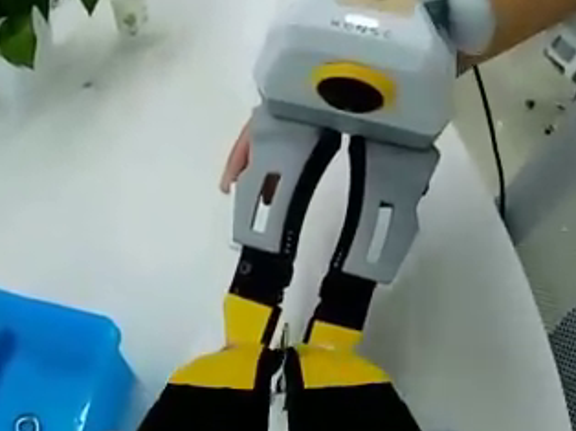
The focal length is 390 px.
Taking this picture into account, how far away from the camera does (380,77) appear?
111 millimetres

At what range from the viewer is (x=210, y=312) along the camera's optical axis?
0.243 meters

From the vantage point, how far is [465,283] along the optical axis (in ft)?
0.857

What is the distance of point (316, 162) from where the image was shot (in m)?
0.175

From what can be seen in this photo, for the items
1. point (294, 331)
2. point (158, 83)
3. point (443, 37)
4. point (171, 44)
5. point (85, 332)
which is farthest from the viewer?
point (171, 44)

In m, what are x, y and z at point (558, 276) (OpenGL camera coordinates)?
(0.220, -0.056, -0.258)

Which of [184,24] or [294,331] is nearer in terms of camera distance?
[294,331]

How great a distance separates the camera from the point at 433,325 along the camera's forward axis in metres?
0.237

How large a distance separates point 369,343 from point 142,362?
0.139 m

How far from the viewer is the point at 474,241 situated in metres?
0.290

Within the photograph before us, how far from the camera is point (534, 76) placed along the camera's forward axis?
103.48 inches

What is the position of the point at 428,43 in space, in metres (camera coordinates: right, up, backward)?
(0.043, 0.051, -0.104)

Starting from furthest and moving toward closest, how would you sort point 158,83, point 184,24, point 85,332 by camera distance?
point 184,24 → point 158,83 → point 85,332

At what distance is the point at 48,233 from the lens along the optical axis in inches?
11.01

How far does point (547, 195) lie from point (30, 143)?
1.751 ft

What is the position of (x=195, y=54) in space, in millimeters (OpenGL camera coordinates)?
(-145, 251, -558)

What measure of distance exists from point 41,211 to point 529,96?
2924 mm

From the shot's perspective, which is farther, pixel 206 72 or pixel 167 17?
pixel 167 17

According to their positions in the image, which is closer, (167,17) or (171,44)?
(171,44)

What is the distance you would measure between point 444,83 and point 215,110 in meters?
0.349

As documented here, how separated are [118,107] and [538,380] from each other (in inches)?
19.76

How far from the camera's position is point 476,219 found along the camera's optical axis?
1.016 ft

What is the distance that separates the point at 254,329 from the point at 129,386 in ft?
0.323
